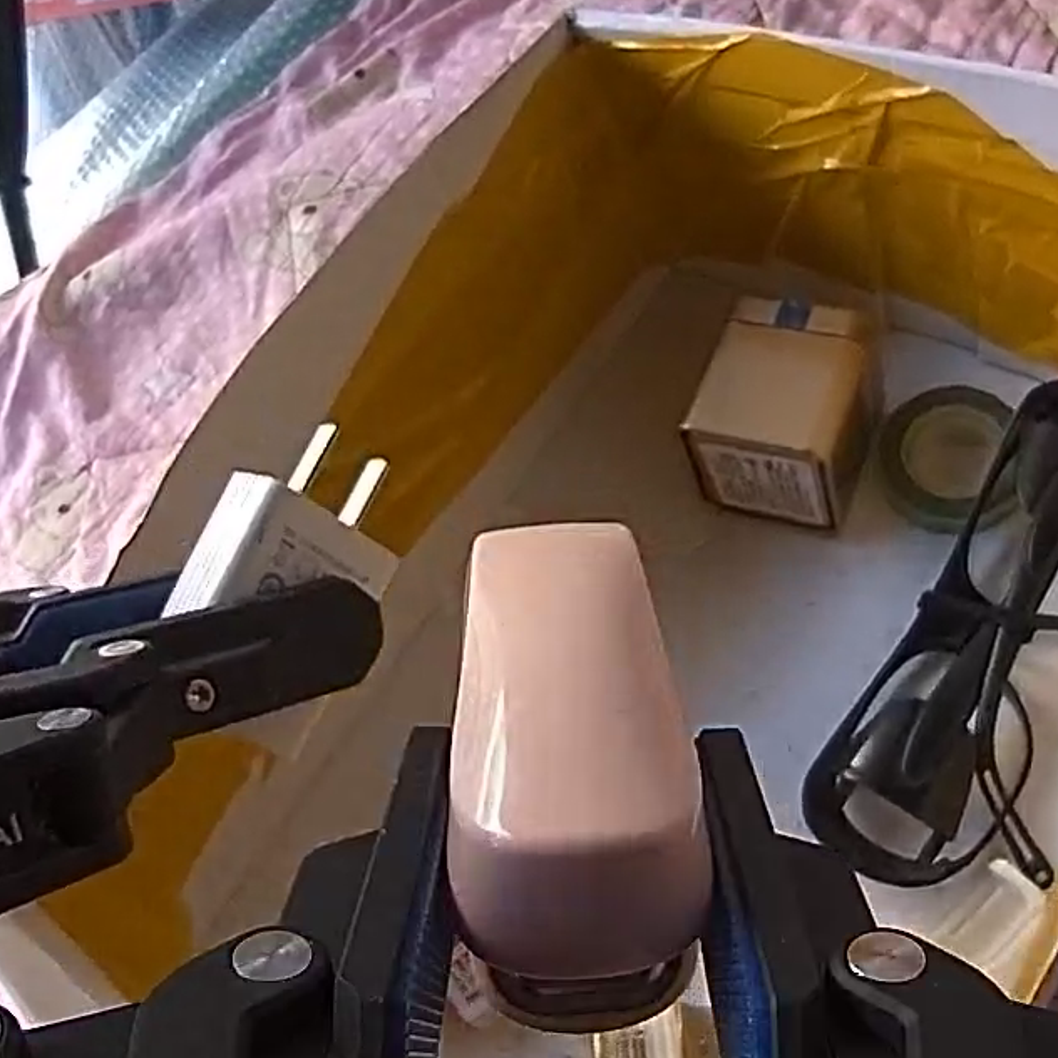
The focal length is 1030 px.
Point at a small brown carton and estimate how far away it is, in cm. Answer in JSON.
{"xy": [780, 414], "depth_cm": 28.0}
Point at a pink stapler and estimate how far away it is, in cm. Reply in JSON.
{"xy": [563, 690], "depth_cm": 10.1}
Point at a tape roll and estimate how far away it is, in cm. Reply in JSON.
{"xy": [948, 447], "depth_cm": 30.1}
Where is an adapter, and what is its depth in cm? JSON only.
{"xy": [270, 548], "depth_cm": 16.7}
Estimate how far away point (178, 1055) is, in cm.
6.4
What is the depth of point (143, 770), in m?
0.124
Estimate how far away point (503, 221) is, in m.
0.310
